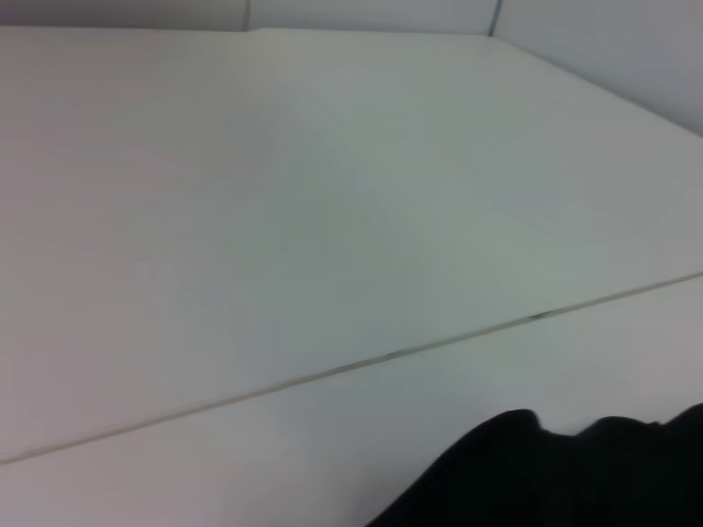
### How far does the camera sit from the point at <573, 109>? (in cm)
80.6

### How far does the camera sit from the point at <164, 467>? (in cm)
27.5

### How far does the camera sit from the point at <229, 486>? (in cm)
27.2

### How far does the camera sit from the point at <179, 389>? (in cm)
31.2

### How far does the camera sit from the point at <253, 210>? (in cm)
46.6

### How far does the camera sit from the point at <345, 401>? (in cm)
32.5

